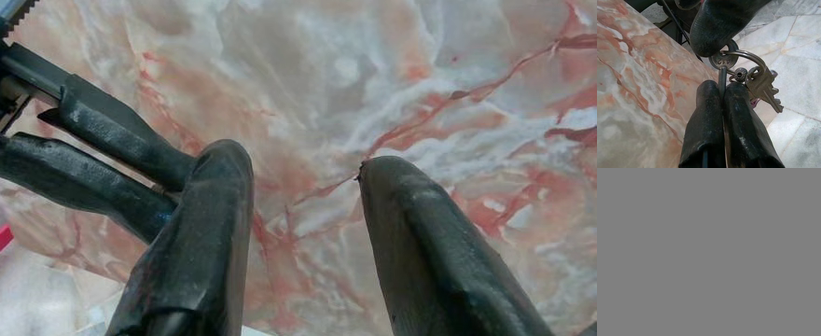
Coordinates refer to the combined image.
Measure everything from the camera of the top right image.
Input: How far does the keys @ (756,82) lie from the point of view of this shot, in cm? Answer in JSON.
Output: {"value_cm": 10.0}
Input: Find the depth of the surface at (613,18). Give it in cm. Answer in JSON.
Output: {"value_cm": 36.1}
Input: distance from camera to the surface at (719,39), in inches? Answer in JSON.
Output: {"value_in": 3.1}
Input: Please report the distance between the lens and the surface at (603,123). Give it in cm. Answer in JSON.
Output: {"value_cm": 24.7}
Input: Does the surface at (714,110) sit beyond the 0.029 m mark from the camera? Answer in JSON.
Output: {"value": true}
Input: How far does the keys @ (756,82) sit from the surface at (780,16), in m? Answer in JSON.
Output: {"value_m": 1.149}
